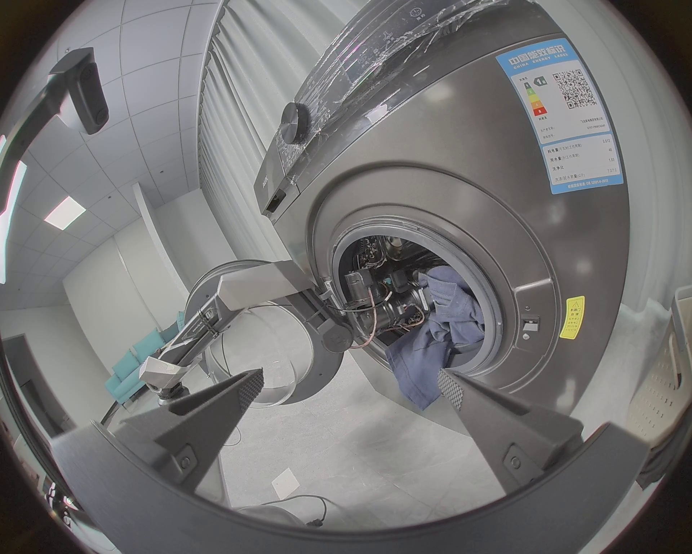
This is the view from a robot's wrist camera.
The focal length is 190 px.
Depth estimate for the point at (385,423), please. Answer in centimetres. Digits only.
53.5
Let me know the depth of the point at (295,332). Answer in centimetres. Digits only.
44.3
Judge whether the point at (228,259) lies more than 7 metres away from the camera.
no
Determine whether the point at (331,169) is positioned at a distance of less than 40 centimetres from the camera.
yes
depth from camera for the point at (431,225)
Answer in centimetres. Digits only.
19.0
